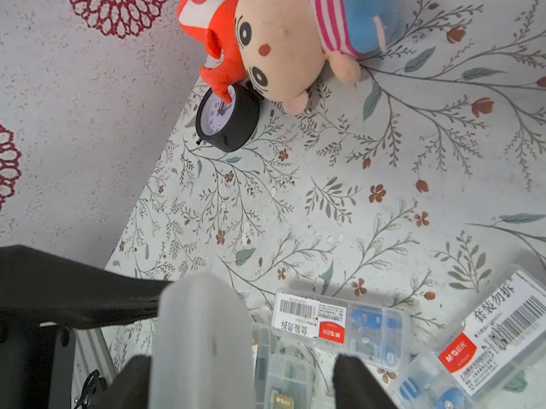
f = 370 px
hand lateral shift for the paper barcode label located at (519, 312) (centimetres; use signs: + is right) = 17
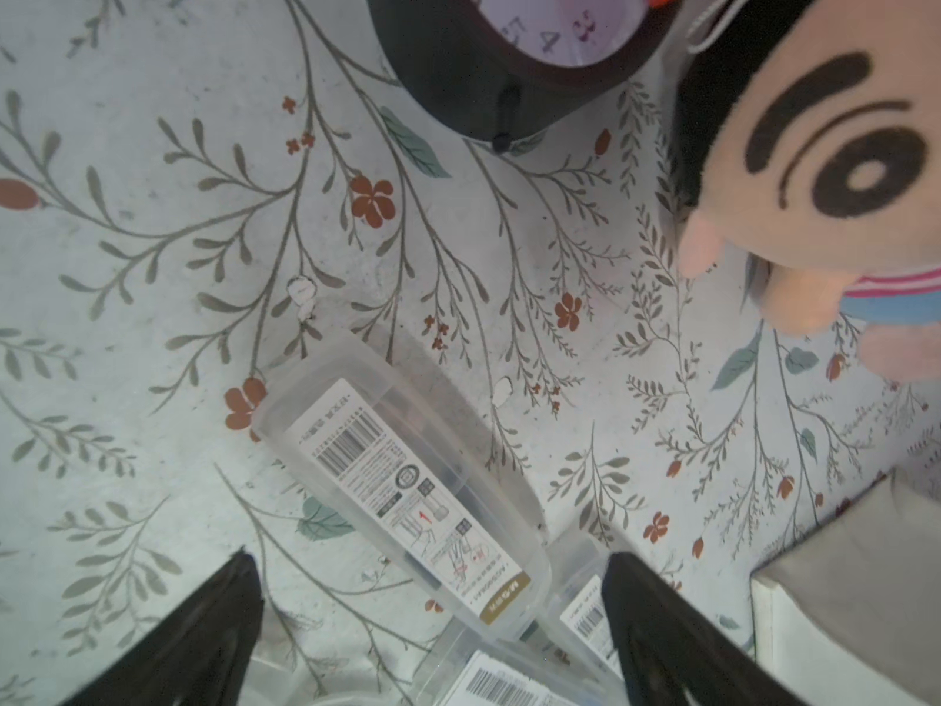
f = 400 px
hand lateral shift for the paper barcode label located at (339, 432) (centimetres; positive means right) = -3
